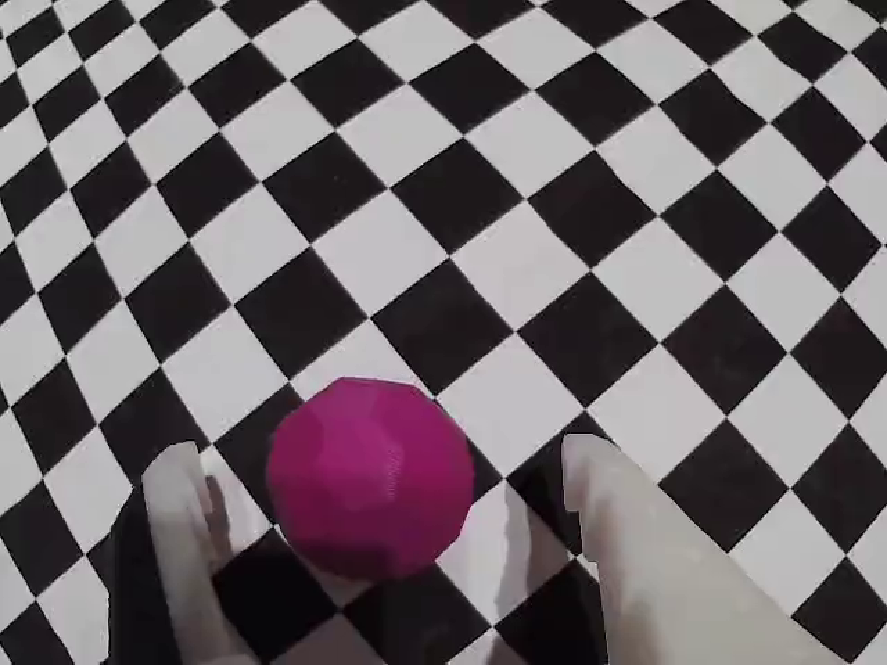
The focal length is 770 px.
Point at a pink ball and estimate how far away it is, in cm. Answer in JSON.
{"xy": [370, 471], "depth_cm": 10.6}
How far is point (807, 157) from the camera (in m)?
0.163
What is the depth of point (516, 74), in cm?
16.7
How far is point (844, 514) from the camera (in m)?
0.136
